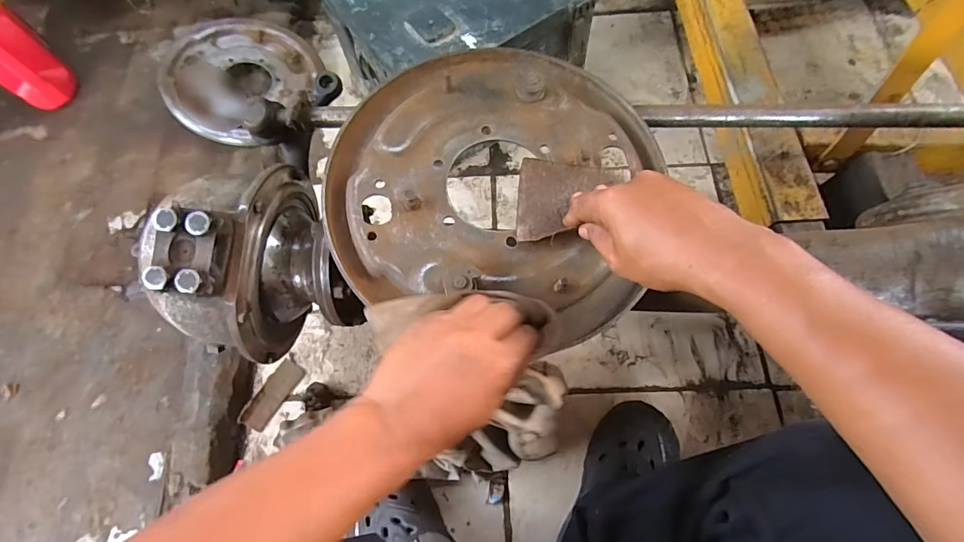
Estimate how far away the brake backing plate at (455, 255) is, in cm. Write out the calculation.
Edge pixels: (326, 169), (665, 169)
Actual size ≈ 30.6 cm
Size in the image = 665 − 326 = 339 px
Focal length ≈ 440 px
Distance = focal length × actual size ÷ size in the image = 440 × 30.6 ÷ 339 = 39.7 cm
